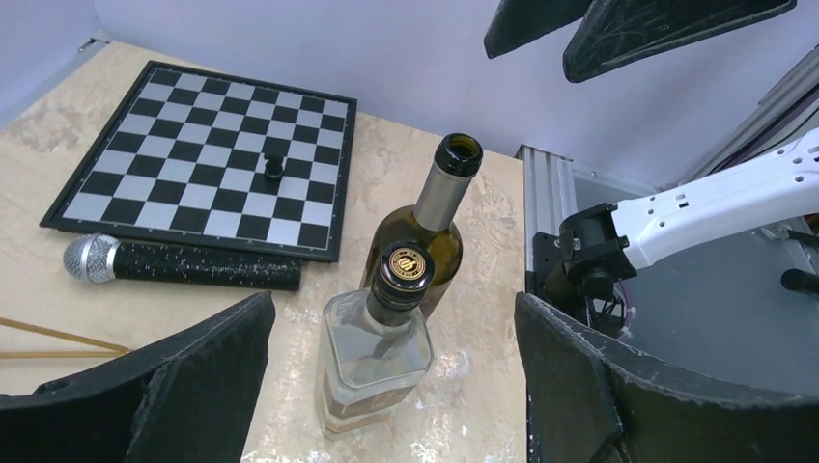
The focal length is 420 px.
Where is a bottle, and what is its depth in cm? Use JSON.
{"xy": [377, 356], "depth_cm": 25.5}
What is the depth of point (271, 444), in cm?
38.9
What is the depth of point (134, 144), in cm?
52.6
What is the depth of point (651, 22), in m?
0.159
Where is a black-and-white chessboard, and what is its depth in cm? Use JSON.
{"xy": [169, 185], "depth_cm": 50.2}
